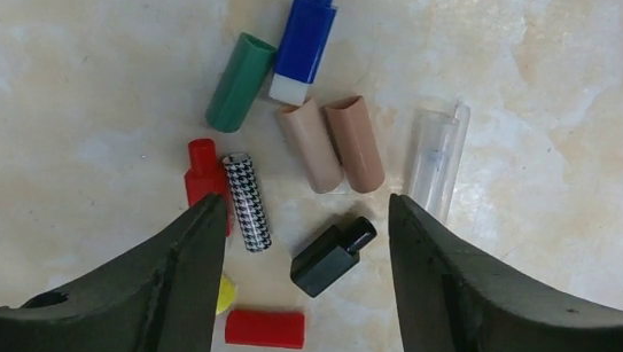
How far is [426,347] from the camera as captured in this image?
0.103 metres

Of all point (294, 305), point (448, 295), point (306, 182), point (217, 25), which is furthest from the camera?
point (294, 305)

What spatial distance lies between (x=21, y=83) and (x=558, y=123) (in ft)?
0.588

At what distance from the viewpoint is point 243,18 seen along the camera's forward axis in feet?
0.497

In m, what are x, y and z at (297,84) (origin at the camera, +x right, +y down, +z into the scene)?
(-0.004, -0.028, 0.149)

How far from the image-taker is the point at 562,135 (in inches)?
6.39

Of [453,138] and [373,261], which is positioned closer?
[453,138]

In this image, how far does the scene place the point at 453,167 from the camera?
165 millimetres

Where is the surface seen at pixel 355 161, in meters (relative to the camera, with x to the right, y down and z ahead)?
(0.014, -0.005, 0.160)

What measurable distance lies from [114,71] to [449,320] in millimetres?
130

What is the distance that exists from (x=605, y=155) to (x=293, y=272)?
0.113 m

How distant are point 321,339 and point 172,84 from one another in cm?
11.6

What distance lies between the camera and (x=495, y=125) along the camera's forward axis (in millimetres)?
162

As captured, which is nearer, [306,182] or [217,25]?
[217,25]

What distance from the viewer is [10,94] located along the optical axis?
0.545 feet

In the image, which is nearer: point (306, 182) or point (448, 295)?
point (448, 295)

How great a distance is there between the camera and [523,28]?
14.8cm

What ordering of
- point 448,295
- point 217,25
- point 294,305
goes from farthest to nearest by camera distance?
point 294,305 → point 217,25 → point 448,295

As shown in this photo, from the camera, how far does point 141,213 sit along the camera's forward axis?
0.183 m

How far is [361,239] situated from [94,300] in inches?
4.33

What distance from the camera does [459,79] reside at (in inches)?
6.14

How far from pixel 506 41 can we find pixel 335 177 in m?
0.069

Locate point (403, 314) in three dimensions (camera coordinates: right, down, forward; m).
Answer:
(0.023, 0.035, 0.128)
